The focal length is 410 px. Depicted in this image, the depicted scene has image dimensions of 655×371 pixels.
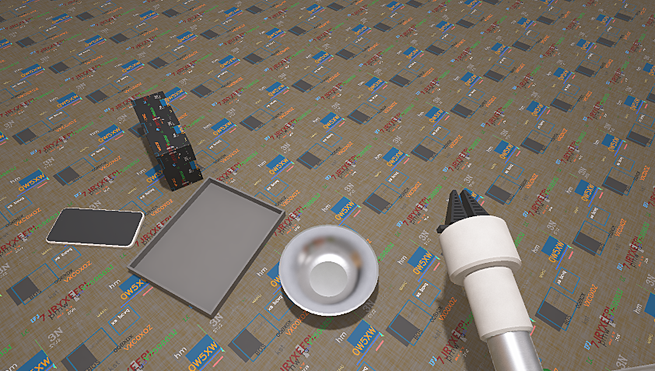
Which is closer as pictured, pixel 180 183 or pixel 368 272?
pixel 368 272

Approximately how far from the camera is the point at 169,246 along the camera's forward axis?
2.296ft

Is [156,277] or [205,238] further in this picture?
[205,238]

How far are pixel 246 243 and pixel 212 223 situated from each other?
0.252 feet

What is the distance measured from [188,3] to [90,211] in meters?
0.746

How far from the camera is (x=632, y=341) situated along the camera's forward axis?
24.15 inches

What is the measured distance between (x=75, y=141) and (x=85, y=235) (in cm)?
25.7

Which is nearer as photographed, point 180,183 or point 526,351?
point 526,351

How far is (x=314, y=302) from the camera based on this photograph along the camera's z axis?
635mm

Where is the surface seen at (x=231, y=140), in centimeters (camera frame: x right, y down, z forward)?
(-20.3, -9.5, 86.1)

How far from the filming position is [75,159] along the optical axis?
823 millimetres

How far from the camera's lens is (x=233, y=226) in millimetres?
726

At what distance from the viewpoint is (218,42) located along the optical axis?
108.1cm

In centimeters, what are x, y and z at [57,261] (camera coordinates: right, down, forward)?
(-45.3, 12.8, 68.4)

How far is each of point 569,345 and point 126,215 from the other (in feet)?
2.489

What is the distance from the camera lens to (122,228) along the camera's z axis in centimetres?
71.6

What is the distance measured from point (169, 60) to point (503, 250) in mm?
917

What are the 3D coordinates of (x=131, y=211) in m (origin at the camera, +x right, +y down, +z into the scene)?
(-0.354, 0.048, 0.737)

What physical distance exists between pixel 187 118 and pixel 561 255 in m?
0.788

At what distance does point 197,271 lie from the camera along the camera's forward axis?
673 mm

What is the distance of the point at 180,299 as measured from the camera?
2.109 ft
